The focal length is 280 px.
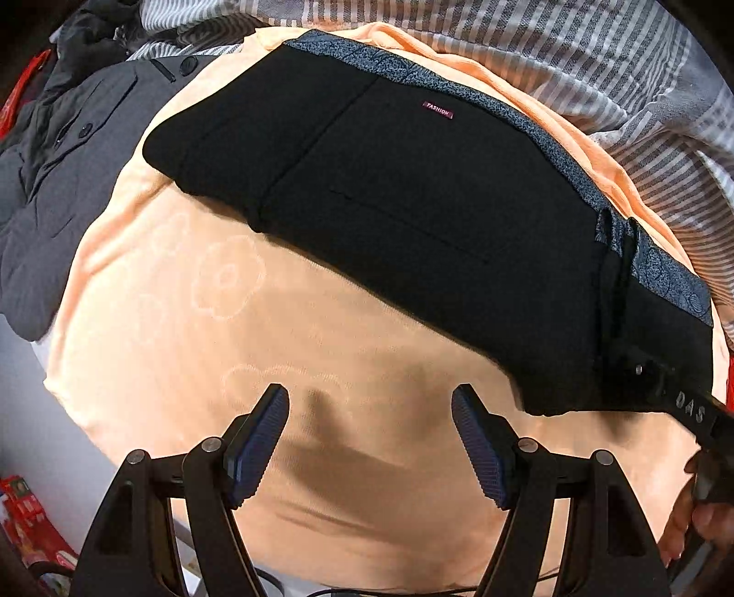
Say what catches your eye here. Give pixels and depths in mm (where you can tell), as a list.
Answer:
- dark grey buttoned jacket [50, 151]
- peach blanket [207, 344]: 149 mm

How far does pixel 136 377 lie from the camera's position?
0.14 metres

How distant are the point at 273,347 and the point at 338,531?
0.13 metres

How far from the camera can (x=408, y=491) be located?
15.0cm

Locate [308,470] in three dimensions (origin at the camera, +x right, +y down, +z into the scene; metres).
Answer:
(-0.036, 0.095, 0.147)

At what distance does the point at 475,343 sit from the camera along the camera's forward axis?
0.16m

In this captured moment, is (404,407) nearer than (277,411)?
No

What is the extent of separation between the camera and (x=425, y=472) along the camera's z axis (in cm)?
15.3

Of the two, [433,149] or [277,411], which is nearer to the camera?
[277,411]

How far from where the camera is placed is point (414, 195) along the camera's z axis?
148 millimetres

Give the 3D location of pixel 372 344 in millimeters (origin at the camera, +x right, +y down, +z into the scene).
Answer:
(2, 19, 157)

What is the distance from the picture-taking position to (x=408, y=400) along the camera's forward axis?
155 mm

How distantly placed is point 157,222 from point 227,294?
3.41 inches

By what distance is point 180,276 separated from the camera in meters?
0.15

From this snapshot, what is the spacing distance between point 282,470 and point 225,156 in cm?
18.9

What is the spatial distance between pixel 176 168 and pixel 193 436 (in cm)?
17.0

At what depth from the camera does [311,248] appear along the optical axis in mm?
151
